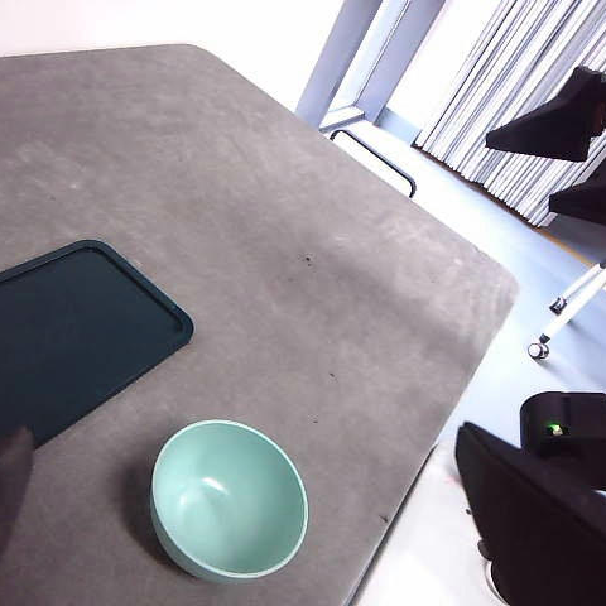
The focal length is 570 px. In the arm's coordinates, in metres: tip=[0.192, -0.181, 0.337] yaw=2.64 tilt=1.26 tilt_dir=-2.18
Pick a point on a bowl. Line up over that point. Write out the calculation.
Bowl: at (227, 501)
Going straight down, the gripper lands: below the image
Gap right in the image: about 0.083 m
Gap up in the image: about 0.184 m
Image right, in the arm's axes = (cos(yaw), sin(yaw)) = (cos(2.64), sin(2.64)) = (-0.877, 0.481)
Image up, in the arm's axes = (-sin(yaw), cos(yaw)) = (-0.481, -0.877)
Move = gap right * image right + gap up * image up = 0.083 * (-0.877, 0.481) + 0.184 * (-0.481, -0.877) = (-0.161, -0.121) m
Goal = tip + move = (0.192, -0.181) + (-0.161, -0.121) = (0.031, -0.302) m
Length of the move = sqrt((-0.161)^2 + (-0.121)^2) = 0.201 m
Lined up already (within 0.02 m)? 0.201 >= 0.02, so no
